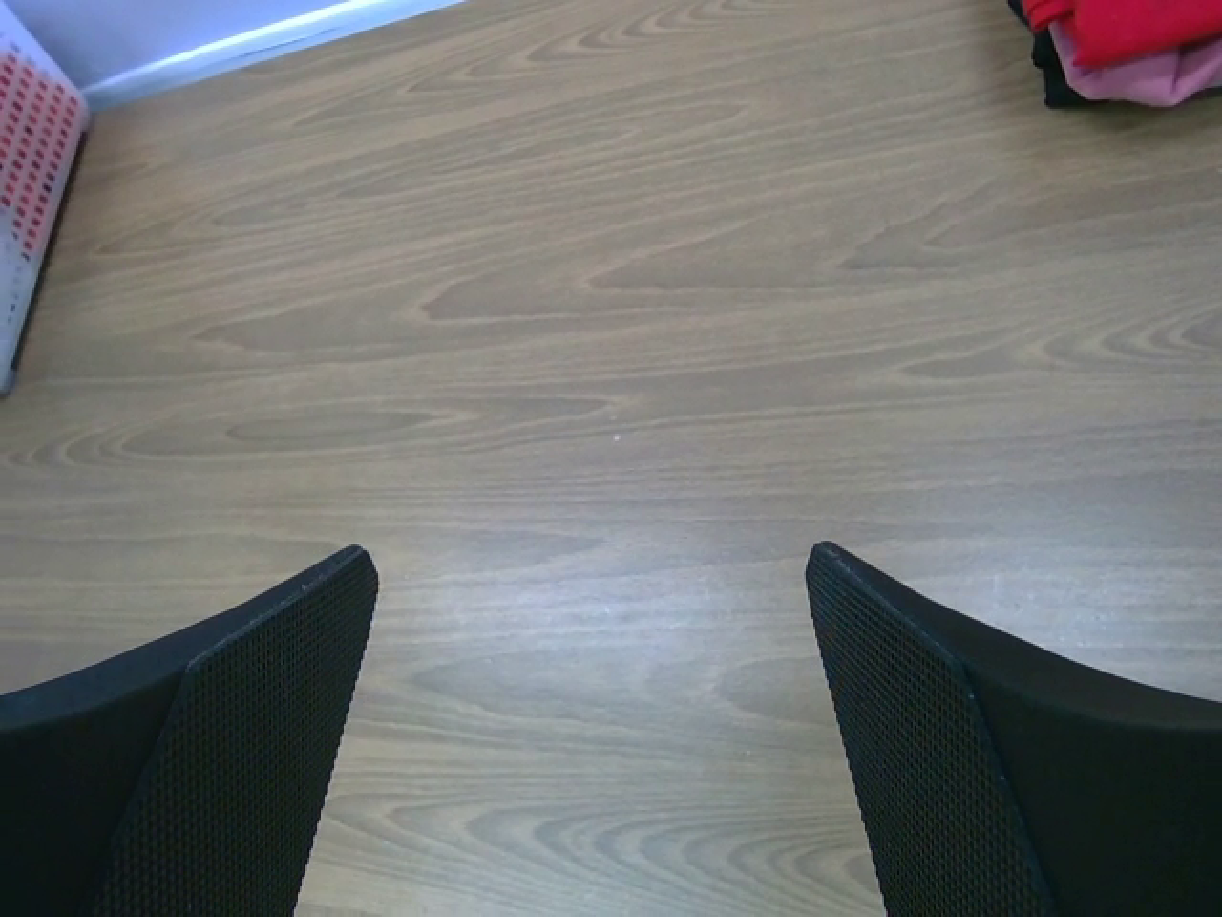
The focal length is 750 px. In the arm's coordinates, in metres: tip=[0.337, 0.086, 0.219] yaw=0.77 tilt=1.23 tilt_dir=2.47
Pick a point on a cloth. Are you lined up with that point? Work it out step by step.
Cloth: pixel (1165, 77)
Spot straight below the gripper: (765, 649)
Error right in the image ≈ 0.186 m
Error up in the image ≈ 0.209 m
Image right, in the arm's axes = (cos(yaw), sin(yaw)) = (cos(0.77), sin(0.77)) = (0.718, 0.696)
Image up, in the arm's axes = (-sin(yaw), cos(yaw)) = (-0.696, 0.718)
Move = error right * image right + error up * image up = 0.186 * (0.718, 0.696) + 0.209 * (-0.696, 0.718) = (-0.012, 0.280) m
New position = tip + move = (0.337, 0.086) + (-0.012, 0.280) = (0.325, 0.366) m
Length of the move = sqrt((-0.012)^2 + 0.280^2) = 0.280 m
Lined up (within 0.02 m)? 0.280 >= 0.02, so no
